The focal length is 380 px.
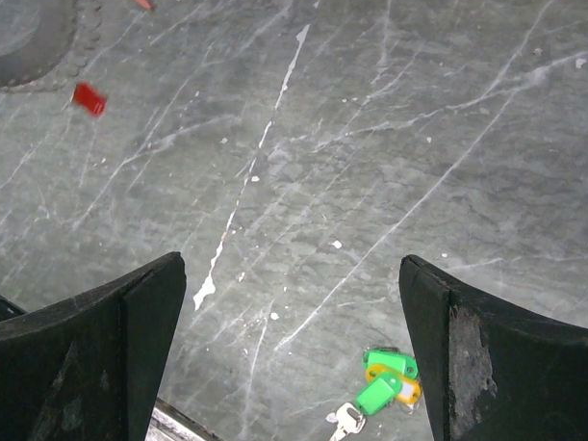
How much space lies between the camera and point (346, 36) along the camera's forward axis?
0.39 m

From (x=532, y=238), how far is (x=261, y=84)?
306 mm

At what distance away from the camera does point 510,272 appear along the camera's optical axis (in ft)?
1.04

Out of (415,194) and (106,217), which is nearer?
(415,194)

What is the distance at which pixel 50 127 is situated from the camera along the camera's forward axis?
0.50 m

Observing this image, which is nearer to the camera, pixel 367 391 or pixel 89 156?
pixel 367 391

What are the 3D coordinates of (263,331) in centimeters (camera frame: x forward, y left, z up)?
(38.0, 3.0, -11.1)

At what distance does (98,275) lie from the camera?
45.1 cm

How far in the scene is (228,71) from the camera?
427mm

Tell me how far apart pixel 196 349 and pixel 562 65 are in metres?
0.44

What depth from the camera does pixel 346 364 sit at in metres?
0.35

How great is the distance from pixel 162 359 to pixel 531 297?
306mm

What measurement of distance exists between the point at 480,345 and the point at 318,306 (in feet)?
0.96

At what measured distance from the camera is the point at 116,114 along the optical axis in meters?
0.47

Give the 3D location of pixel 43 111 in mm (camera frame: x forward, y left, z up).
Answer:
(510, 335, 146)

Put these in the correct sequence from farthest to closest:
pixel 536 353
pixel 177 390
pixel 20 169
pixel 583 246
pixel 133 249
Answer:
1. pixel 20 169
2. pixel 133 249
3. pixel 177 390
4. pixel 583 246
5. pixel 536 353

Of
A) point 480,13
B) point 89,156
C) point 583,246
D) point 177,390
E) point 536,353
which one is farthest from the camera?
point 89,156

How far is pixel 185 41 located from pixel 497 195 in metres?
0.39

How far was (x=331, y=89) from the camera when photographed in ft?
1.27

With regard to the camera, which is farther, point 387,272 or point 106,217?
point 106,217

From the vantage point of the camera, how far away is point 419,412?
0.33 m

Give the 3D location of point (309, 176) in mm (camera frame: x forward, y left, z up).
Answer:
(383, -16, 44)

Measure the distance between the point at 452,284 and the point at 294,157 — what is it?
301mm
